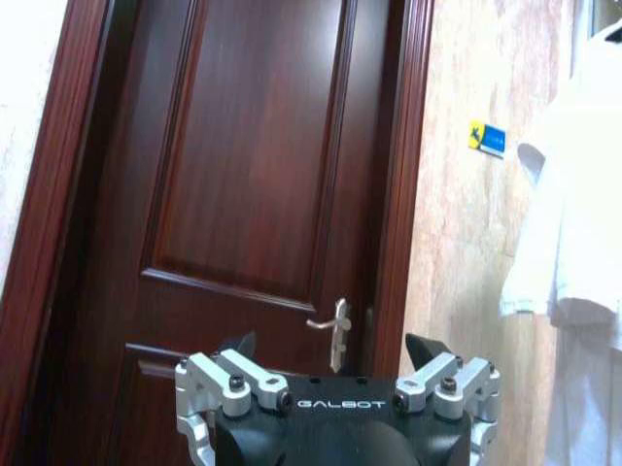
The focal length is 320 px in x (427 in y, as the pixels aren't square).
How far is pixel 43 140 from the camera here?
647 mm

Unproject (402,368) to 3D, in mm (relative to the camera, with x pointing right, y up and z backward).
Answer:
(217, -242, -778)

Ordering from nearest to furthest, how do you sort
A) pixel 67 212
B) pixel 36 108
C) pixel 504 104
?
pixel 67 212 < pixel 36 108 < pixel 504 104

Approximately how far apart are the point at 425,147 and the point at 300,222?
0.370 meters

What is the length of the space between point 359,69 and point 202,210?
1.779 feet

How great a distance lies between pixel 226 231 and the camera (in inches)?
31.93

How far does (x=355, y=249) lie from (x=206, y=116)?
0.479m

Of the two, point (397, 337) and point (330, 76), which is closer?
point (397, 337)

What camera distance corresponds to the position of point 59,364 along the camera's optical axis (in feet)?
2.225

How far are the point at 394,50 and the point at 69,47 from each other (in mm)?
794

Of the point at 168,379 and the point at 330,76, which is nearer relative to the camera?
the point at 168,379

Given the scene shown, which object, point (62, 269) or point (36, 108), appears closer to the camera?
point (62, 269)

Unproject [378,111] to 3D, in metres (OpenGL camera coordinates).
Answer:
(0.187, 0.279, -0.926)

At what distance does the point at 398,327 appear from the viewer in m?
0.769

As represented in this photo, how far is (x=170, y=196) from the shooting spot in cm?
78.4

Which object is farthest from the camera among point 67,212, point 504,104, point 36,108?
point 504,104

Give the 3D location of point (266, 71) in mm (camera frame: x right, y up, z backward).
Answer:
(-133, 346, -871)

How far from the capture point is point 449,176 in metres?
0.859

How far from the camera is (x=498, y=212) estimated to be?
88.3cm

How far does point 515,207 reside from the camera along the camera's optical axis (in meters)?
0.897

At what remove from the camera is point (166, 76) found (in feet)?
2.641

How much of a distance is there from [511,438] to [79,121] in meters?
1.185

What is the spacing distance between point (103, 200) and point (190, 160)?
21.1 centimetres
